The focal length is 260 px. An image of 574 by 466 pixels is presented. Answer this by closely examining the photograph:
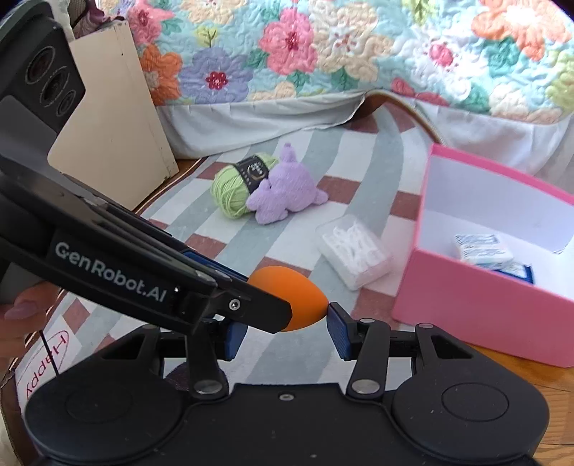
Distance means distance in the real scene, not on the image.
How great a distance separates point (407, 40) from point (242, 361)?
1.590 feet

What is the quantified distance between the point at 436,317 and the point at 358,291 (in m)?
0.097

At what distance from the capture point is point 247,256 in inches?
13.93

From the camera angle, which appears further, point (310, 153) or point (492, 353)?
point (310, 153)

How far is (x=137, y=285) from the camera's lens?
63mm

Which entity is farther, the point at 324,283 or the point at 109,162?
the point at 109,162

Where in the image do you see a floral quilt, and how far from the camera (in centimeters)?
(323, 54), 37.8 centimeters

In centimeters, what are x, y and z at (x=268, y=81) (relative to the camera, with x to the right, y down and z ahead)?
(-3.8, -35.5, 48.6)

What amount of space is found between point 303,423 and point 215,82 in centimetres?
61.2

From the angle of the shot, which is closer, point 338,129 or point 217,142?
point 338,129

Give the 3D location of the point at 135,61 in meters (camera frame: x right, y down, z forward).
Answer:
(-0.302, -0.372, 0.367)

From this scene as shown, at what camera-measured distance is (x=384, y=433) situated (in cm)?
3.9

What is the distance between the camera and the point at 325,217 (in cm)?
38.6

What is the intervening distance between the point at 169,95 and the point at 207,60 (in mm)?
123

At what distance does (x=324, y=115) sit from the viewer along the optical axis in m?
0.508

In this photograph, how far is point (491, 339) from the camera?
0.648 feet

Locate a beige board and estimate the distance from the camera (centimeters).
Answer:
(115,108), 37.9 centimeters

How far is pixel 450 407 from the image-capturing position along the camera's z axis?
41 mm

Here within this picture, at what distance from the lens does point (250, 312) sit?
107 millimetres
